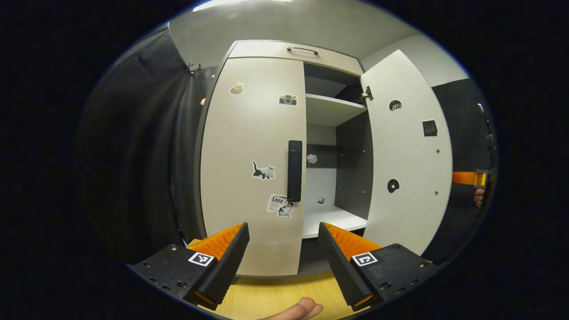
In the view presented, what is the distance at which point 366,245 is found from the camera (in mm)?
84

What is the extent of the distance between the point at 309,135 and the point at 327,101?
0.28 meters

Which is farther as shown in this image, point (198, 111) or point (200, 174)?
point (198, 111)

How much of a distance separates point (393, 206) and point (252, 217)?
36.7 cm

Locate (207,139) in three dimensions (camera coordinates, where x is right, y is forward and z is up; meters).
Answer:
(-0.183, 0.303, 0.061)

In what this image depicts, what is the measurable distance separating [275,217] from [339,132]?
0.53 m

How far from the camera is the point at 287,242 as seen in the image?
0.33 m

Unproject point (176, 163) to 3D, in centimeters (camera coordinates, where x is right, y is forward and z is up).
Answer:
(-63.3, 66.7, -0.9)

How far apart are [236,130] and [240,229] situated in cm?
26.0

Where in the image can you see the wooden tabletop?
(276, 297)

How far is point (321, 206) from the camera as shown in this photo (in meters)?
0.66

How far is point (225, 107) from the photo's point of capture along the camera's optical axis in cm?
31.4

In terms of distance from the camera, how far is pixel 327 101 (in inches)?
15.86

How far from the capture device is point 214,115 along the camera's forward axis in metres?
0.31

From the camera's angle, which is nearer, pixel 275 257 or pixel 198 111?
pixel 275 257

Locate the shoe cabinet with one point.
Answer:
[266,49]

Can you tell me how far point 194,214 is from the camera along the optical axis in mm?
683

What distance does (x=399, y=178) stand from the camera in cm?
26.7

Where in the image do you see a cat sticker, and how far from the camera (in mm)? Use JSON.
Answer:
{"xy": [262, 170], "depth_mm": 322}
